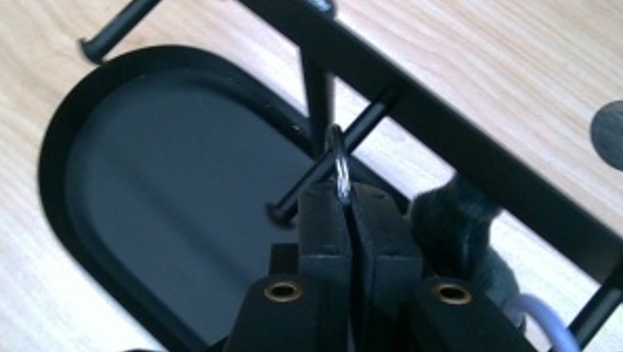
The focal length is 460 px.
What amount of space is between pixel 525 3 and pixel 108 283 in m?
0.338

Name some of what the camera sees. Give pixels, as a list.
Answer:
- metal ring [338,170]

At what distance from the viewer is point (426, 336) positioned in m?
0.066

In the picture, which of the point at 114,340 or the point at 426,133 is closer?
the point at 426,133

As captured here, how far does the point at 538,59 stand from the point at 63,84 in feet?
1.073

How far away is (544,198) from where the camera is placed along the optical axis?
100 millimetres

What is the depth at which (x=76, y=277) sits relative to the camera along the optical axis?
28.6cm

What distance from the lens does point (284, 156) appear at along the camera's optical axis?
30.0 centimetres

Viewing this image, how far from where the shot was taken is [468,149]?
0.350 feet

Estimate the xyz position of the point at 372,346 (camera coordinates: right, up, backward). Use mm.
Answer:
(11, -31, -80)

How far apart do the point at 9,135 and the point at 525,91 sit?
353 millimetres

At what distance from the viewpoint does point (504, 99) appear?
0.309 metres

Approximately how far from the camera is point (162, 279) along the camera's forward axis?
28.3 cm

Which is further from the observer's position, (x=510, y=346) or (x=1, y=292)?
(x=1, y=292)

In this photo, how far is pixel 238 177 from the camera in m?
0.297

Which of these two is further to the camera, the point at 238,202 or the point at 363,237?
the point at 238,202

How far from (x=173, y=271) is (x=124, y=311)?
3.9cm

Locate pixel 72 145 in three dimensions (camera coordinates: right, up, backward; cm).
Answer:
(-16.0, 2.0, -30.3)
